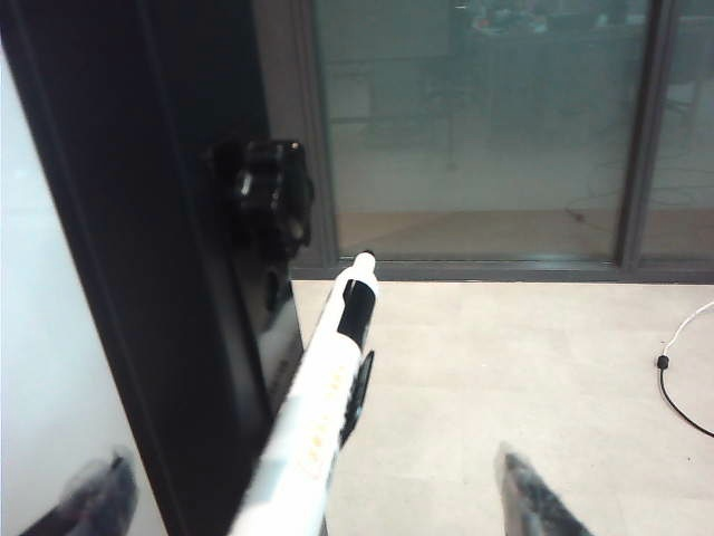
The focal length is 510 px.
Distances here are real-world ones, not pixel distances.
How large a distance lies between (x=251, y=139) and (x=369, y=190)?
6.033 feet

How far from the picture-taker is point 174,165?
7.8 cm

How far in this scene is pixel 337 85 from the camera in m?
1.747

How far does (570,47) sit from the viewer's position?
63.44 inches

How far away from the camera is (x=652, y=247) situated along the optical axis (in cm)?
189.2

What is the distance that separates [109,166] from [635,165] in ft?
6.380

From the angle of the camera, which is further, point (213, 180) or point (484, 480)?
point (484, 480)

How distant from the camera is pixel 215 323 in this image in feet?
0.299

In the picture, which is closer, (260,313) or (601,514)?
(260,313)

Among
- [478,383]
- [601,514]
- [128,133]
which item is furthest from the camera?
[478,383]

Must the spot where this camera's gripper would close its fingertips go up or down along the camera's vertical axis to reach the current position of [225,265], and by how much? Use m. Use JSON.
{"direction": "up", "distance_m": 0.037}

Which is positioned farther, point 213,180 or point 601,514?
point 601,514

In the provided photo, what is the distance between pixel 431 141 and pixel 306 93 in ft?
1.517

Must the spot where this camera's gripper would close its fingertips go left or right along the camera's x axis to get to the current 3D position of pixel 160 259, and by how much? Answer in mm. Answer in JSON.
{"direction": "left", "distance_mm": 25}

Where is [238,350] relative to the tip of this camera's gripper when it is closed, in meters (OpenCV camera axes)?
(-0.015, -0.021, 0.000)

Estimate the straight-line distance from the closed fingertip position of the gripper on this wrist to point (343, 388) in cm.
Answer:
2.3

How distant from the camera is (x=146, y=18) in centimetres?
7.0

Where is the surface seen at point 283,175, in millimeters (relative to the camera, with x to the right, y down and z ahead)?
(-14, -16, 89)

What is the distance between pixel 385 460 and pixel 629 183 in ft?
4.177

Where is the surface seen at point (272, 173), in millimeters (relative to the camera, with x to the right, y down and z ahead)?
(-16, -16, 88)

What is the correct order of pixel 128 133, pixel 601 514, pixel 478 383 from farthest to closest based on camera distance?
pixel 478 383 > pixel 601 514 > pixel 128 133

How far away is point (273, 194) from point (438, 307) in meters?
1.806

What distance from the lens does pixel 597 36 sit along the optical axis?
1.587m

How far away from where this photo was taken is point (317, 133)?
1773mm

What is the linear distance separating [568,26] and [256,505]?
181.4 centimetres

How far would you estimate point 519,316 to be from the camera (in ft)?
5.845

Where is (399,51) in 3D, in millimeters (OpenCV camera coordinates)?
(120, -704, 1673)
